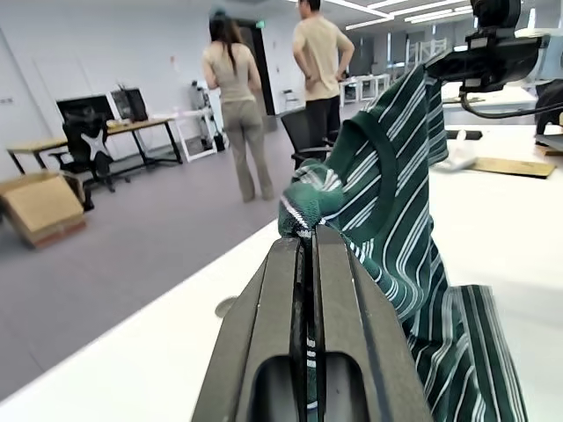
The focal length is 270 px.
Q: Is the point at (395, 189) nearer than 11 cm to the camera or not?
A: No
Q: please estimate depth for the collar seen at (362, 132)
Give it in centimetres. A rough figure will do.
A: 16
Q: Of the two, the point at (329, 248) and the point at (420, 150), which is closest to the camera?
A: point at (329, 248)
